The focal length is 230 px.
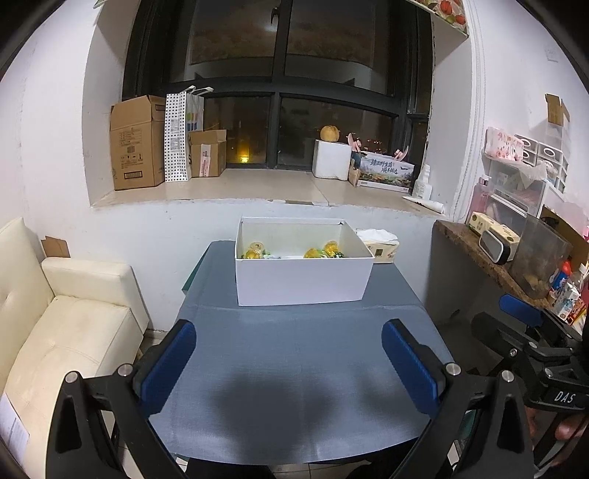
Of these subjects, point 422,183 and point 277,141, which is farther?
point 277,141

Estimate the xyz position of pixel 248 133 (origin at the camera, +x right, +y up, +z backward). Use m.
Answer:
(-0.220, 0.636, -1.053)

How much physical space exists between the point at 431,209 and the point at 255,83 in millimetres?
1025

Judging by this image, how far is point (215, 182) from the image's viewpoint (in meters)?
0.850

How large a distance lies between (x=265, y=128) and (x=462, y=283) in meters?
1.359

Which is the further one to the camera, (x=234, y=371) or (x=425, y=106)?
(x=425, y=106)

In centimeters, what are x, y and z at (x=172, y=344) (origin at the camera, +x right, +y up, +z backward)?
(-5.2, -4.0, -8.5)

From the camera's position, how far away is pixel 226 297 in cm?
48.4

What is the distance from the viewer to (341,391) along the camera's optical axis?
313mm

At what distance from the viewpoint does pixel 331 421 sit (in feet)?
0.880

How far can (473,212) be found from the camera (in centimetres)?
69.4

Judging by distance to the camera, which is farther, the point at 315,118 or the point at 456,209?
the point at 315,118

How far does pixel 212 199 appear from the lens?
671 mm

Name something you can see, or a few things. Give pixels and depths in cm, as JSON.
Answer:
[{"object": "tabletop", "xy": [294, 368], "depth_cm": 35.1}, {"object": "white box", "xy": [302, 276], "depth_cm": 44.4}]

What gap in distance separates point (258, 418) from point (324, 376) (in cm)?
13.2

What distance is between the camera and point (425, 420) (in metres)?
0.250

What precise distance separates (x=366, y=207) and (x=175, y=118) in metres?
0.825

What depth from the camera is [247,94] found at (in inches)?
36.60
